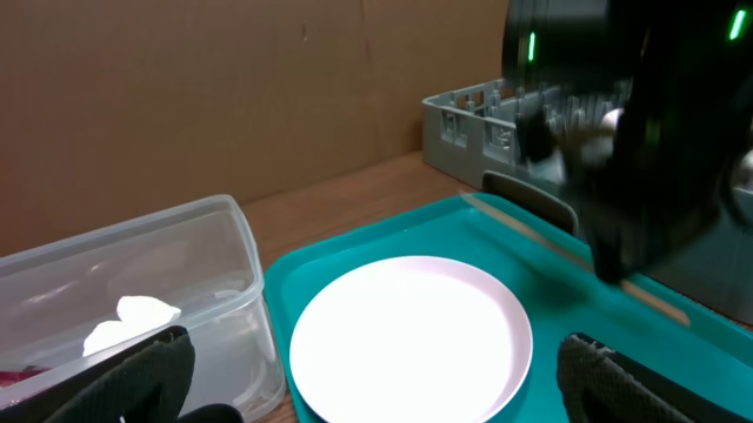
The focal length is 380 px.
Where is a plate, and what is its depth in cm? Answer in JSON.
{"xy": [412, 342], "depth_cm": 30.9}
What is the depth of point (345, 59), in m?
0.582
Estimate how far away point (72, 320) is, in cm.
35.2
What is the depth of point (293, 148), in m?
0.601
